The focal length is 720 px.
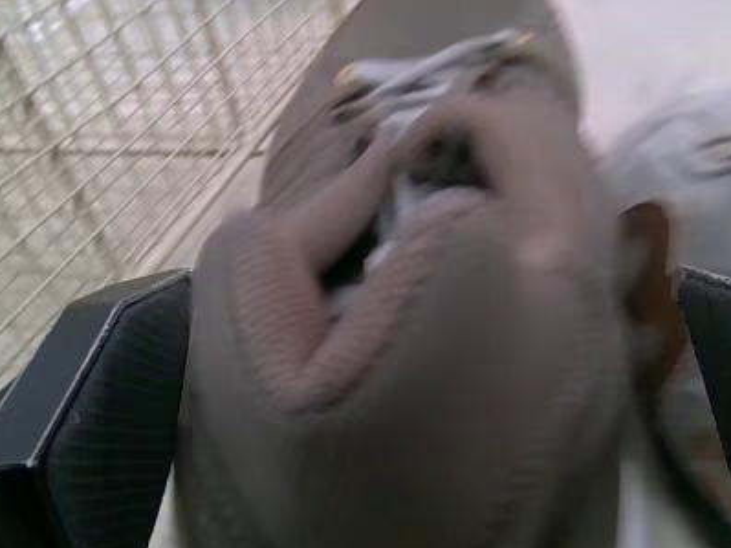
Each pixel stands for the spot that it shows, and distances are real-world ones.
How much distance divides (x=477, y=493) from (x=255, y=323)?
1.19 inches

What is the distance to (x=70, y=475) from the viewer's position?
2.50 inches

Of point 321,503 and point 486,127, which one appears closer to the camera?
point 321,503

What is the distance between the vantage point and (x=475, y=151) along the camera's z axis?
11.4 centimetres

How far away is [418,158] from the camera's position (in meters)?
0.120

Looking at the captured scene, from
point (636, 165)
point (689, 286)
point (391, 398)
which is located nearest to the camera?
point (391, 398)

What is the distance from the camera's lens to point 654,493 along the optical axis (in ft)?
0.468

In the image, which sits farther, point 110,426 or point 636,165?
point 636,165

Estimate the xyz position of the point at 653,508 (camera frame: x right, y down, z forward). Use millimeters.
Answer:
(57, 47, 140)

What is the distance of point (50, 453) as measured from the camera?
6.1 cm

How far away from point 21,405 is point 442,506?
4.1 centimetres

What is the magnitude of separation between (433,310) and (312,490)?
22 millimetres

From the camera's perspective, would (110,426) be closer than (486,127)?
Yes

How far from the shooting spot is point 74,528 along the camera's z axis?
0.064 meters

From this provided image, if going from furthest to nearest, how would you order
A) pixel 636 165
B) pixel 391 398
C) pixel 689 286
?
pixel 636 165
pixel 689 286
pixel 391 398

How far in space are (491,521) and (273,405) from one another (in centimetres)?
2.5

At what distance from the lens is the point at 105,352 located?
7.2 centimetres

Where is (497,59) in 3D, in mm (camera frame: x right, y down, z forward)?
(31, -51, 169)

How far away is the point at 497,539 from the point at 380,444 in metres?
0.016

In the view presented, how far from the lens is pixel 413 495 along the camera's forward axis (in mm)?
70

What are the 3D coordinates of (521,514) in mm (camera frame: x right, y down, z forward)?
(16, 25, 73)

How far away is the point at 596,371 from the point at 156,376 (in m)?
0.050

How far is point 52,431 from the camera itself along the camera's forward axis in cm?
6.2
